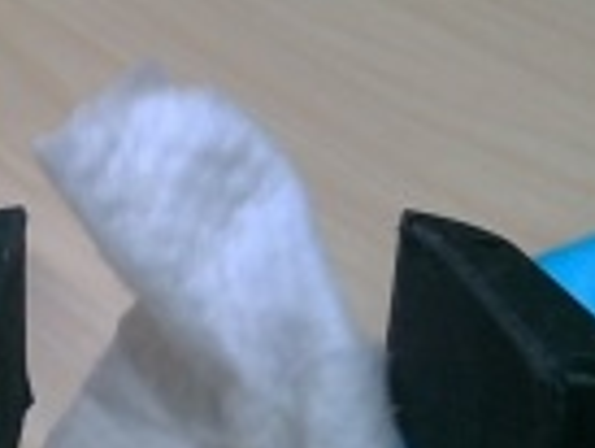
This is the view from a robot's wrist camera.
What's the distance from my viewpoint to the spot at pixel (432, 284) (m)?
0.093
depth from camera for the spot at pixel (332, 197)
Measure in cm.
28.6
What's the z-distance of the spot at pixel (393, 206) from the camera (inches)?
11.4
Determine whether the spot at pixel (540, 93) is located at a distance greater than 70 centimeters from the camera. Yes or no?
no
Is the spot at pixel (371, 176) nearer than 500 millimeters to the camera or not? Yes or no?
yes
